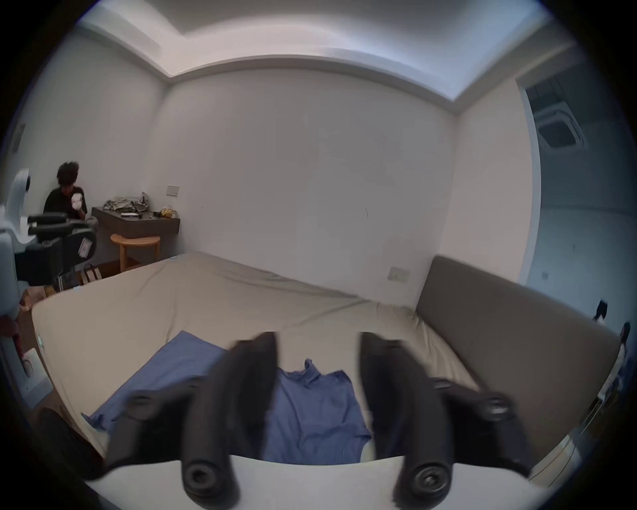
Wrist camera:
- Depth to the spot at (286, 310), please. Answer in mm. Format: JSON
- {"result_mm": 985}
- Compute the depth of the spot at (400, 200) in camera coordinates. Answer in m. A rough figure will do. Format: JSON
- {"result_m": 1.34}
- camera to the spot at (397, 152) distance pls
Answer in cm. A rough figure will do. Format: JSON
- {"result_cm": 127}
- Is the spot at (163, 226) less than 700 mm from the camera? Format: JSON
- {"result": false}
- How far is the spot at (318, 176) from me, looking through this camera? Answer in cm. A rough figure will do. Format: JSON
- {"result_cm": 134}
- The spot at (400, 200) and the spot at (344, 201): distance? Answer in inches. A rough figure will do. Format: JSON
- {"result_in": 17}
